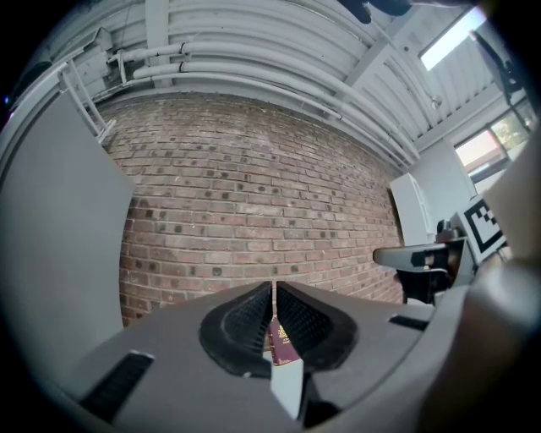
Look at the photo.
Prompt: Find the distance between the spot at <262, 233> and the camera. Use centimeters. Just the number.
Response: 59.9

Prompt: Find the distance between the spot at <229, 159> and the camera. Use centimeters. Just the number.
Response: 65.8

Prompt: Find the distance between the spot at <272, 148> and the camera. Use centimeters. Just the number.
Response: 77.6

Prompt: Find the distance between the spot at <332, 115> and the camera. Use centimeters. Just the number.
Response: 101.9

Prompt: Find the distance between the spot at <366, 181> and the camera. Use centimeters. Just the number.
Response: 103.4

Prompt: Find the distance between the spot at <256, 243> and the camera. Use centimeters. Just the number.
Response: 57.7

